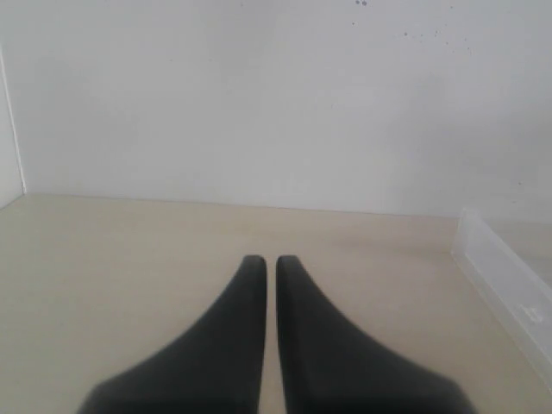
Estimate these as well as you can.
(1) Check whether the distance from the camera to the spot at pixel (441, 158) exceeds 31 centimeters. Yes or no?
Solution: yes
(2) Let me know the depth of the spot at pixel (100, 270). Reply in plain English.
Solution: From the lens, the spot at pixel (100, 270) is about 49.0 centimeters away.
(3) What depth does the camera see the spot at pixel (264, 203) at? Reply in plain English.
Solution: Relative to the camera, the spot at pixel (264, 203) sits at a depth of 65.9 centimeters.
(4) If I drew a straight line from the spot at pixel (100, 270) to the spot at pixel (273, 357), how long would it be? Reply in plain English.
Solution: A straight line from the spot at pixel (100, 270) to the spot at pixel (273, 357) would be 23.8 centimeters long.
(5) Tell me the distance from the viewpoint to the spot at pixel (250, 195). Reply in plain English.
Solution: Relative to the camera, the spot at pixel (250, 195) sits at a depth of 65.5 centimeters.
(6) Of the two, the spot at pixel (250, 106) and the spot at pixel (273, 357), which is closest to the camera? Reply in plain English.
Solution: Between the spot at pixel (250, 106) and the spot at pixel (273, 357), the one closer to the camera is the spot at pixel (273, 357).
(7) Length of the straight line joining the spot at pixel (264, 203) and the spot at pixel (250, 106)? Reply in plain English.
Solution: The segment joining the spot at pixel (264, 203) and the spot at pixel (250, 106) has a length of 15.2 centimeters.
